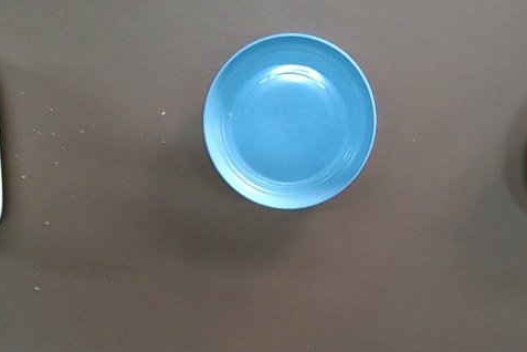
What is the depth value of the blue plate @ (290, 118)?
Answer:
It's roughly 20.0 in from the lens.
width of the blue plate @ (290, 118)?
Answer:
7.8 in wide.
